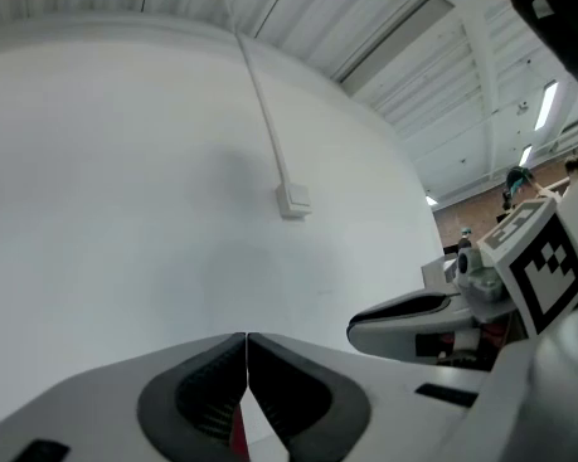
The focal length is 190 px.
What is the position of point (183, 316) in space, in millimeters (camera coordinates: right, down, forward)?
(-187, 157, 288)

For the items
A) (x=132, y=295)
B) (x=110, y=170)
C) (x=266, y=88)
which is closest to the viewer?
(x=132, y=295)

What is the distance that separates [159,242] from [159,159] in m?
0.20

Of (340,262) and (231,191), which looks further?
(340,262)

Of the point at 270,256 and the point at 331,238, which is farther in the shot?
the point at 331,238

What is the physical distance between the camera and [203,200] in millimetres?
384

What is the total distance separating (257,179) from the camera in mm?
499

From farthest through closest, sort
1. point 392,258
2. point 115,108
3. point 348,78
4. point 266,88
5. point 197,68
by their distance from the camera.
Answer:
1. point 348,78
2. point 392,258
3. point 266,88
4. point 197,68
5. point 115,108

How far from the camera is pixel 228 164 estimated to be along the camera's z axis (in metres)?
0.46

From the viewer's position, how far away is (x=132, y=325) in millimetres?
229

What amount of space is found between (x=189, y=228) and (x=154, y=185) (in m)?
0.12

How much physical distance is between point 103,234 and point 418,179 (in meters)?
2.39

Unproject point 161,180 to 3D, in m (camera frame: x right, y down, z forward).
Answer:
(-0.263, -0.112, 0.337)

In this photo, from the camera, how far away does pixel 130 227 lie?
0.898ft

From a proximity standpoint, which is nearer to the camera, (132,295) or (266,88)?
(132,295)

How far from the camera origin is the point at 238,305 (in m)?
0.36

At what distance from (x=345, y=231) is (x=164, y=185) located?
576 mm

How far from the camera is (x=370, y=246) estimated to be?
0.76 metres

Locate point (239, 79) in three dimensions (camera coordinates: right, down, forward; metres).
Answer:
(-0.162, -0.591, 0.616)

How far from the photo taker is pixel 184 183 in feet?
1.21

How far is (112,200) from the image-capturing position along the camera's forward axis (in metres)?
0.26

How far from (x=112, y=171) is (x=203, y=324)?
0.36 metres

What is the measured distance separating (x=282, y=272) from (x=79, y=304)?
424mm
